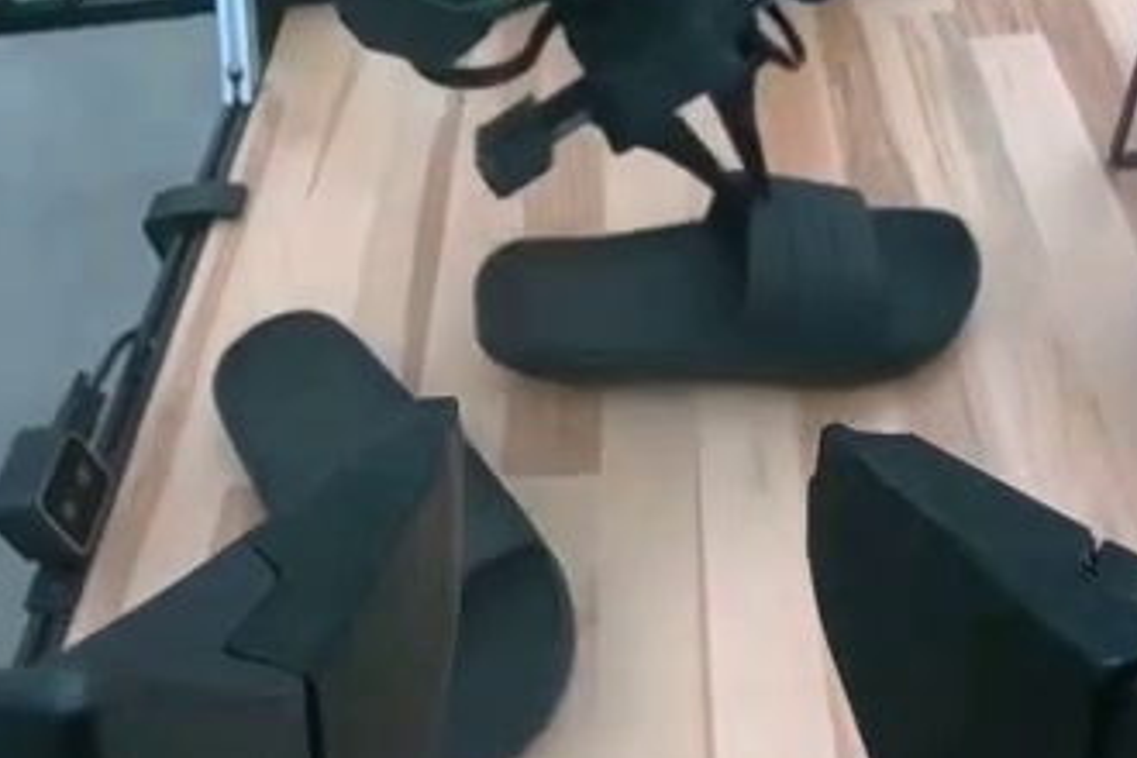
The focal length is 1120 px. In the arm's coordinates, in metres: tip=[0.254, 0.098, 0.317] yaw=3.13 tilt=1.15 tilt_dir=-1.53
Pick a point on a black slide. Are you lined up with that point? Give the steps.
Black slide: pixel (804, 291)
Where the gripper would land if lowered straight down: below the picture
Error right in the picture ≈ 0.077 m
Error up in the picture ≈ 0.273 m
Picture right, in the arm's axes = (cos(yaw), sin(yaw)) = (cos(3.13), sin(3.13)) = (-1.000, 0.012)
Picture up, in the arm's axes = (-sin(yaw), cos(yaw)) = (-0.012, -1.000)
Move = error right × picture right + error up × picture up = 0.077 × (-1.000, 0.012) + 0.273 × (-0.012, -1.000) = (-0.080, -0.272) m
Target = tip + move = (0.254, 0.098) + (-0.080, -0.272) = (0.174, -0.174) m
Distance to move = √((-0.080)² + (-0.272)²) = 0.284 m
Lined up (within 0.02 m)? 0.284 ≥ 0.02, so no
